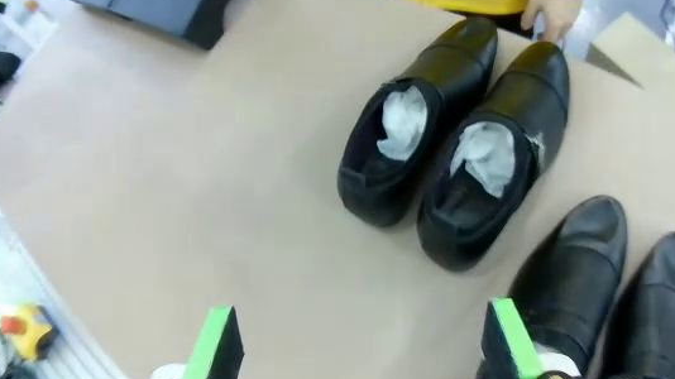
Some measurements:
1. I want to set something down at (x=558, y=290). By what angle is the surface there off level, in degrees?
37
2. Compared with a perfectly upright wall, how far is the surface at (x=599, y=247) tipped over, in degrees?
72
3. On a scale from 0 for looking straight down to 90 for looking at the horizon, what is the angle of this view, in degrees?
27
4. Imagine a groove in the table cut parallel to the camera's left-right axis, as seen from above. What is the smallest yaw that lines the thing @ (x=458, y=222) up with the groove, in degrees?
51
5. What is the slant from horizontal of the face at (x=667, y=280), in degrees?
16
